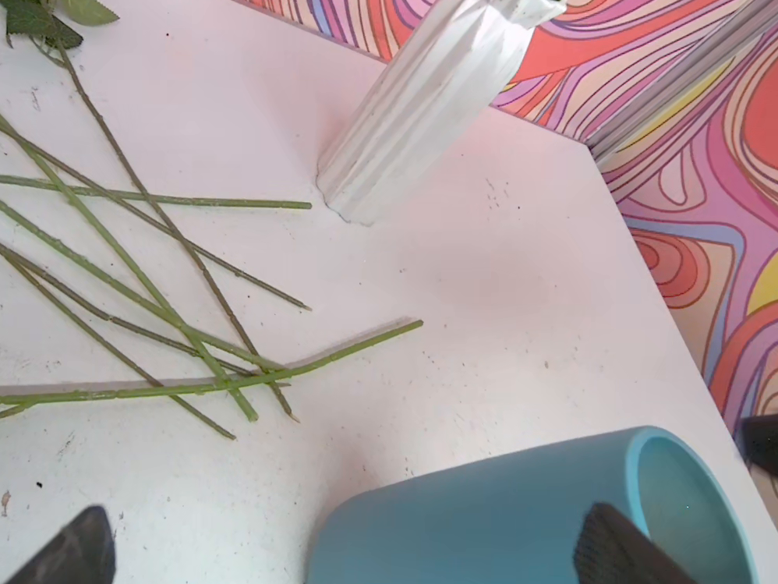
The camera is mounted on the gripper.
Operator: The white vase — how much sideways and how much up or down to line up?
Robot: Right by 3.2 in, then up by 1.1 in.
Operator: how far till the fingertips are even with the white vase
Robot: 12.6 in.
